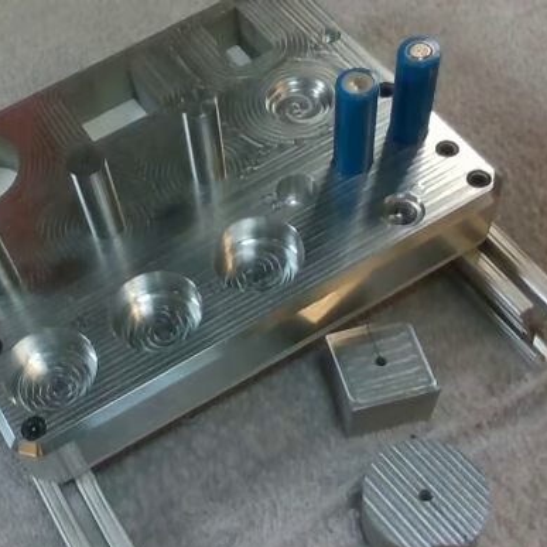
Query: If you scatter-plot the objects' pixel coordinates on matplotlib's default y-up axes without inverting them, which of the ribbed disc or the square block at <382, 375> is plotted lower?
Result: the square block
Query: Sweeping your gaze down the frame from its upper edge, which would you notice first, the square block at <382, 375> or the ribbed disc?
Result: the square block
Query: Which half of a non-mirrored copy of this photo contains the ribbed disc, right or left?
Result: right
